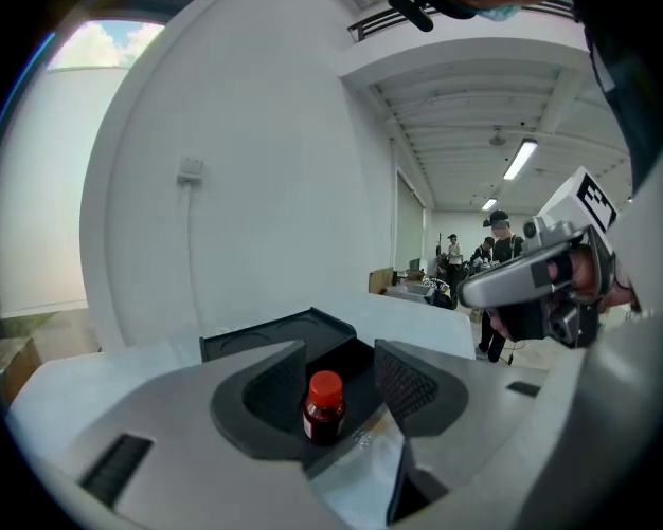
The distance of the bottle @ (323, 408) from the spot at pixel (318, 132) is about 47in.
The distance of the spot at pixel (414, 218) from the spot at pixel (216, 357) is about 166in.
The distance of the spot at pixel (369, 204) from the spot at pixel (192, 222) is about 52in.
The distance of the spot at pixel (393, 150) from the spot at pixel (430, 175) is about 74in.
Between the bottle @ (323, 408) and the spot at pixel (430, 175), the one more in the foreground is the bottle @ (323, 408).
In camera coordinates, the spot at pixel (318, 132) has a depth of 32in.
